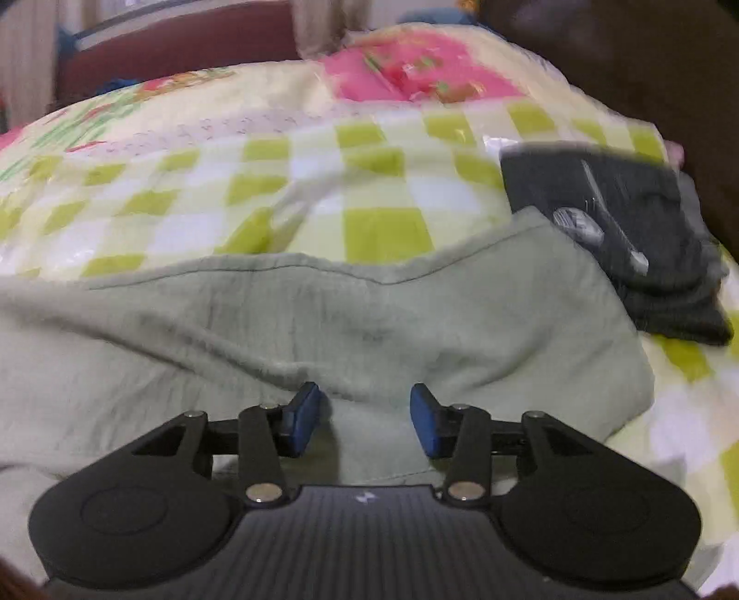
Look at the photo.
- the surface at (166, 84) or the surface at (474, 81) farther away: The surface at (166, 84)
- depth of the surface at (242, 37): 131.8 centimetres
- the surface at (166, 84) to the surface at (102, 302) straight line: 87.7 centimetres
